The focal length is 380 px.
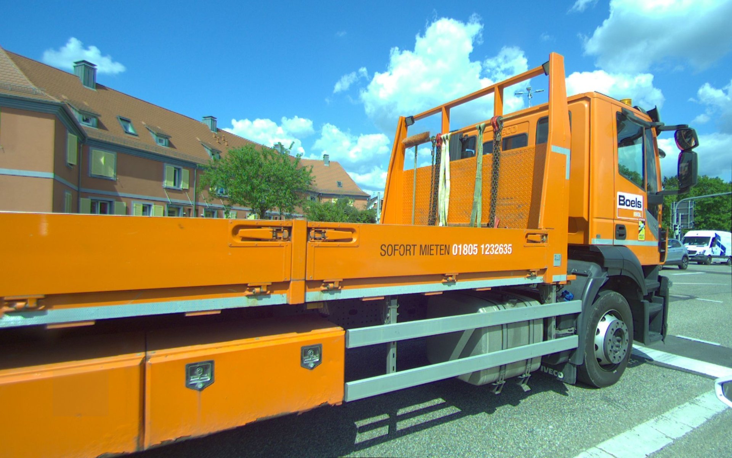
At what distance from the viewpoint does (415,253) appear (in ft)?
7.67

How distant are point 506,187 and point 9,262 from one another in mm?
3594

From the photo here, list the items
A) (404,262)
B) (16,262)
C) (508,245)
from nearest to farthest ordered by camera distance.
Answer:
(16,262), (404,262), (508,245)

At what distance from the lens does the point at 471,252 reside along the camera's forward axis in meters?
2.59

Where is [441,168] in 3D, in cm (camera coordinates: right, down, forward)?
(88, -73, 452)

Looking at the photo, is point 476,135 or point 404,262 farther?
point 476,135

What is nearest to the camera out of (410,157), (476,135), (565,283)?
(565,283)

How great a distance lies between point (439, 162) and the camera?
14.9 feet

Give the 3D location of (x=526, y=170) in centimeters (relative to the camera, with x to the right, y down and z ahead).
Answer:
(149, -56, 354)

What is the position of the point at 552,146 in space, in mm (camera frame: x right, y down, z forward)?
(1546, -687, 3167)

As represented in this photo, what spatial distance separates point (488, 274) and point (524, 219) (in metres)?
1.08

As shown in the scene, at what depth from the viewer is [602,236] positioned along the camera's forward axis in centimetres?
382

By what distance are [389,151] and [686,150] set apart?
3.38 meters

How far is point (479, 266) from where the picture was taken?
264 centimetres

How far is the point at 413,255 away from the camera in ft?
7.69

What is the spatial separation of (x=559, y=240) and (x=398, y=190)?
217 cm

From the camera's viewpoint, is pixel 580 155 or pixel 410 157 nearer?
pixel 580 155

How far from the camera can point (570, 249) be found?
385 centimetres

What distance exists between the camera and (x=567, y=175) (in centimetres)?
317

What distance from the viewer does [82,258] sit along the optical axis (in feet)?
4.75

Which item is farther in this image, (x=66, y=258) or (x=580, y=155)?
(x=580, y=155)

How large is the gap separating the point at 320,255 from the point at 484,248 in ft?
4.14

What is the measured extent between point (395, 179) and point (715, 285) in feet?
38.8
